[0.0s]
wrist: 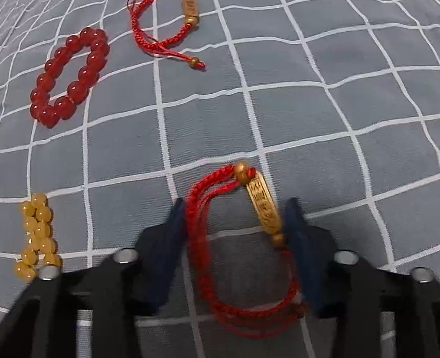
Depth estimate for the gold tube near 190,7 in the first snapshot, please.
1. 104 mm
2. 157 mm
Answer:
2
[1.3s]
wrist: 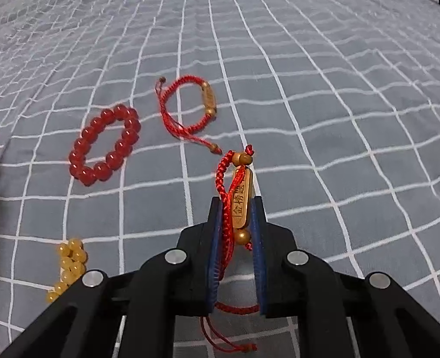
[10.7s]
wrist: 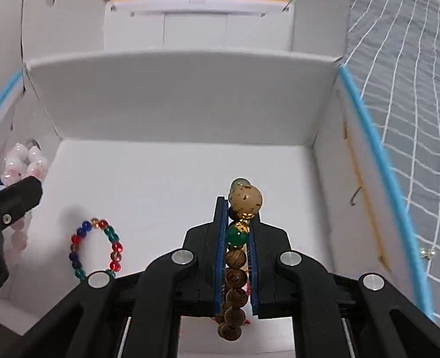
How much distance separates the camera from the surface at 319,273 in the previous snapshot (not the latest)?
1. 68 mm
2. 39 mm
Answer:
1
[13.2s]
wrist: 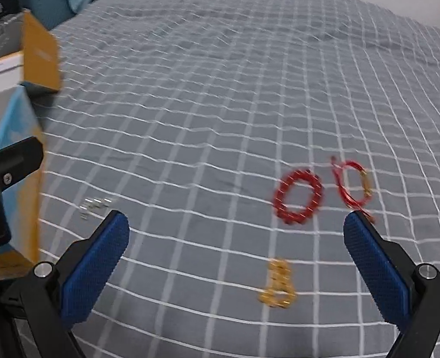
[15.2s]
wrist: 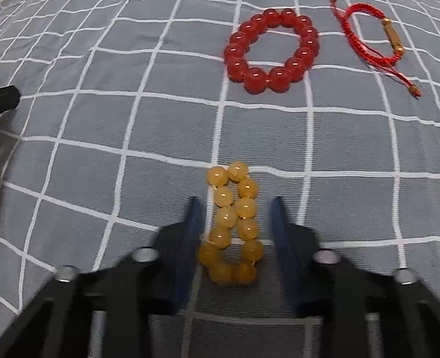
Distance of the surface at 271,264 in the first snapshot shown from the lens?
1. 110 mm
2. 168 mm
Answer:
1
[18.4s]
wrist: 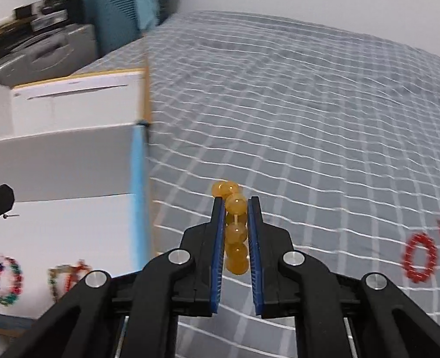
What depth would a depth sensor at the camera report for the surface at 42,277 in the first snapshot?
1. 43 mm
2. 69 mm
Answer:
2
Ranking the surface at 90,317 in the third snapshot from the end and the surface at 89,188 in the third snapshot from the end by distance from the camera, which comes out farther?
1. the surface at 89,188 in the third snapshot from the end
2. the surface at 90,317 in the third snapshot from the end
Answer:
1
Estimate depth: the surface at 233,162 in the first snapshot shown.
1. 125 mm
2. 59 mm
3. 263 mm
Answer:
1
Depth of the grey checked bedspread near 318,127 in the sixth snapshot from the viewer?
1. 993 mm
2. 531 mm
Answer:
2
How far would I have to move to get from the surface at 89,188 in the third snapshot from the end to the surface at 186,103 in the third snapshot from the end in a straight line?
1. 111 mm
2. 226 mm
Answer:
2
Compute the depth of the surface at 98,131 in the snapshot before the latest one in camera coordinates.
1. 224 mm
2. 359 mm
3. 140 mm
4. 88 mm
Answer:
3
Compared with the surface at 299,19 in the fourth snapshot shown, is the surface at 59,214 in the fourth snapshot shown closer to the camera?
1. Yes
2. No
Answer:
1
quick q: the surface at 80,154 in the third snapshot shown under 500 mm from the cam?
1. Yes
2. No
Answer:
1
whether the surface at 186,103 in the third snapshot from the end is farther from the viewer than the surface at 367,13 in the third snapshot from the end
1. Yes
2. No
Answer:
2
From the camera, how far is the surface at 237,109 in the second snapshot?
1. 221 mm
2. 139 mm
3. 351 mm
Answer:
1
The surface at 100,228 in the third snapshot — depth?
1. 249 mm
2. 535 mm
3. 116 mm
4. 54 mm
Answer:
1
